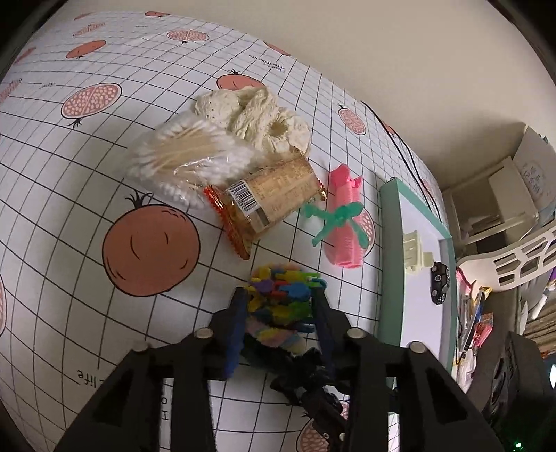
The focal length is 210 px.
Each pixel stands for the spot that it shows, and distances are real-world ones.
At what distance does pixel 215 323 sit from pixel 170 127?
0.453 ft

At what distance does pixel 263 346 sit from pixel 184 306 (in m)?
0.057

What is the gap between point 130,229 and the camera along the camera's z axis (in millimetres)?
119

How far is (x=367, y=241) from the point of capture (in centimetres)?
17.4

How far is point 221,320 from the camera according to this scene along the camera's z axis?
0.087m

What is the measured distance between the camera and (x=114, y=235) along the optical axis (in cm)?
11.2

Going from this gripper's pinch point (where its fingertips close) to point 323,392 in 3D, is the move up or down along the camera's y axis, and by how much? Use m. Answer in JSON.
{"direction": "down", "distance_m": 0.070}

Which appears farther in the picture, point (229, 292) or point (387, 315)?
point (387, 315)

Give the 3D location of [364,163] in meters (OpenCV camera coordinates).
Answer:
(0.126, -0.109, 0.277)

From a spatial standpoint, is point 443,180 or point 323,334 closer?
point 323,334

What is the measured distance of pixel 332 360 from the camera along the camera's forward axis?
68 millimetres

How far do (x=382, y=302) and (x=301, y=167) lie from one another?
16.5 cm

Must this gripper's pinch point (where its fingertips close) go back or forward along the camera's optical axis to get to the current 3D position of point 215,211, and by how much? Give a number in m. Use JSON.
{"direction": "forward", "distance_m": 0.022}

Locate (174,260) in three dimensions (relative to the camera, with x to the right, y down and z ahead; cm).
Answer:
(-6.8, 1.4, 12.9)

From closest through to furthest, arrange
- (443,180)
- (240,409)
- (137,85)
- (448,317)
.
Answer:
(240,409), (137,85), (448,317), (443,180)

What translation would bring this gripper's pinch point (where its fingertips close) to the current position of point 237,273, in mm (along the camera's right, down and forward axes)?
(-28, -11, 17)

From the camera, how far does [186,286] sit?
128mm

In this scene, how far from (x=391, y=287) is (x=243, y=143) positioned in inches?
7.99

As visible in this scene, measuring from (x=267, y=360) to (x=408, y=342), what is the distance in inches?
8.32

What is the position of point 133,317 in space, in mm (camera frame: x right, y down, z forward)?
(-89, 49, 105)

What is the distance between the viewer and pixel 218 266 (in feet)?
0.468

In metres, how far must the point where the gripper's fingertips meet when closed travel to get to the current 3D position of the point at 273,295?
0.009

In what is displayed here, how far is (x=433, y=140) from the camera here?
41.9cm

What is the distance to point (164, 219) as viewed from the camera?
13.3 centimetres

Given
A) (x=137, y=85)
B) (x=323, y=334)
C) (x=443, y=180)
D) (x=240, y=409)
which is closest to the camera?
(x=323, y=334)

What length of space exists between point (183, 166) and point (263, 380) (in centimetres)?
16.0
